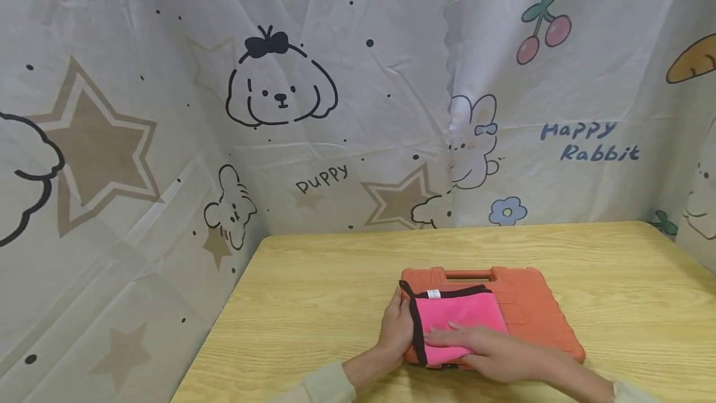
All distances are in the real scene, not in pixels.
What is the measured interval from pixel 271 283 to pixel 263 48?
548 mm

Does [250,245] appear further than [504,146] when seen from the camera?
Yes

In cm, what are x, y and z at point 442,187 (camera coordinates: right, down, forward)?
(19.2, -3.8, 67.9)

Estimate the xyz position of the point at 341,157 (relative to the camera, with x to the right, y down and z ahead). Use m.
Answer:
(-0.054, -0.112, 0.641)

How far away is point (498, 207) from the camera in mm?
718

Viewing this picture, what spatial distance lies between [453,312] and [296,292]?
1.119ft

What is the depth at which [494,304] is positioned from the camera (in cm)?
45.9

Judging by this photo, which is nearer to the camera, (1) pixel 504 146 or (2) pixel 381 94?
(2) pixel 381 94

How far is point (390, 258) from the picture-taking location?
0.680 metres

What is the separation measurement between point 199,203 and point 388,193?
0.425 meters

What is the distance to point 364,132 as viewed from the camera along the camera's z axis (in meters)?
0.605

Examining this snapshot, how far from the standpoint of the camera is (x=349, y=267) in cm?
66.8

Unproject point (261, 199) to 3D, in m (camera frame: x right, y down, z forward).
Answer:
(-0.276, -0.006, 0.743)

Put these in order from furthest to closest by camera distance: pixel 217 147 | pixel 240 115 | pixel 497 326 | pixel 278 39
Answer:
pixel 217 147
pixel 240 115
pixel 278 39
pixel 497 326

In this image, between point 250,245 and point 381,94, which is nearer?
point 381,94

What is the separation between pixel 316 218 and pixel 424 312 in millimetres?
402

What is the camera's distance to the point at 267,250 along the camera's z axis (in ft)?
2.505

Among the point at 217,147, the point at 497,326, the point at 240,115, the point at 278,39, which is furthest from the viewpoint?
the point at 217,147

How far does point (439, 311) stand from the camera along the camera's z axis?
1.525 feet

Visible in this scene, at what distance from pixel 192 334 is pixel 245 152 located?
43.0 centimetres

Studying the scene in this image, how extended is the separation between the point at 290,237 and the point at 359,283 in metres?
0.275

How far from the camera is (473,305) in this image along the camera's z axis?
46.2 cm

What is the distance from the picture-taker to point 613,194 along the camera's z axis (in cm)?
67.0
